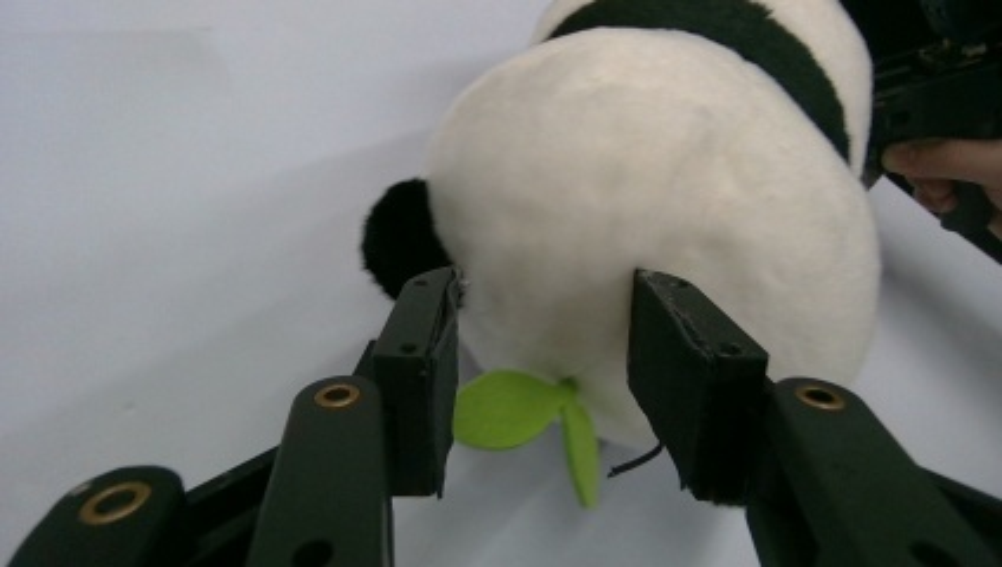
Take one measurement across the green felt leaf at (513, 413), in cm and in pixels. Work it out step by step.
Actual size ≈ 1.9 cm
Edge pixels: (513, 372), (513, 445)
Size in the image = 445 - 372 = 73 px
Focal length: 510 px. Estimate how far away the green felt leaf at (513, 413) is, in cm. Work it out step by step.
Distance = focal length × actual size / size in the image = 510 × 1.9 / 73 = 13.3 cm
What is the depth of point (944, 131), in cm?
27.4
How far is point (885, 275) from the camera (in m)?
0.355
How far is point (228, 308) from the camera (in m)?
0.166
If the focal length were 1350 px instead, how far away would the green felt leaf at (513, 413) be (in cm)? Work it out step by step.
Distance = focal length × actual size / size in the image = 1350 × 1.9 / 73 = 35.1 cm
